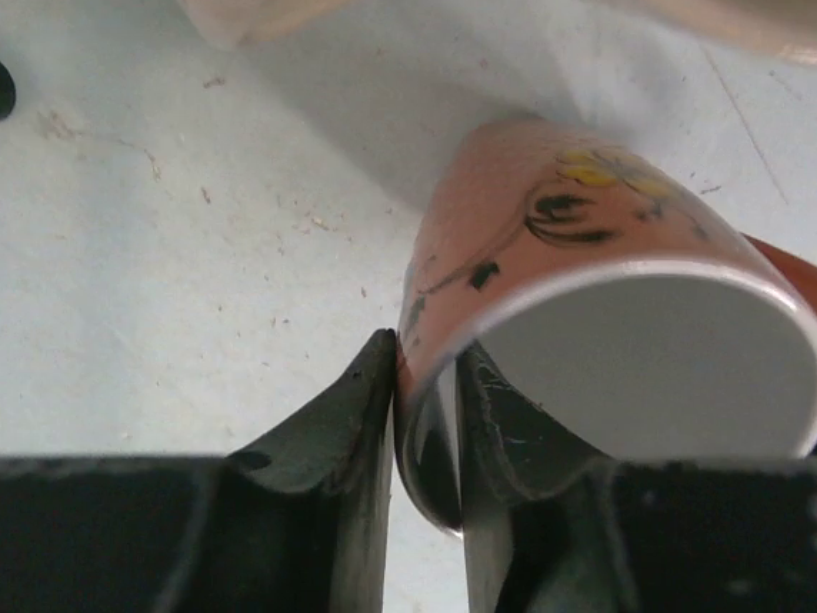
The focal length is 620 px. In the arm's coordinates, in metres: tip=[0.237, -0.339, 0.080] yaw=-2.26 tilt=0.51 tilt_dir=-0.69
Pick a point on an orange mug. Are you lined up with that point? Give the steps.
Orange mug: pixel (680, 340)
Spot straight below the gripper: (426, 345)
Error right in the picture ≈ 0.060 m
Error up in the picture ≈ 0.003 m
Picture right, in the arm's axes = (cos(yaw), sin(yaw)) = (cos(-2.26), sin(-2.26)) = (-0.636, -0.772)
Picture up, in the arm's axes = (-sin(yaw), cos(yaw)) = (0.772, -0.636)
Move = error right * picture right + error up * picture up = 0.060 * (-0.636, -0.772) + 0.003 * (0.772, -0.636) = (-0.036, -0.048) m
New position = tip + move = (0.237, -0.339) + (-0.036, -0.048) = (0.201, -0.387) m
Length of the move = sqrt((-0.036)^2 + (-0.048)^2) = 0.060 m
Lined up (within 0.02 m)? 0.060 >= 0.02, so no
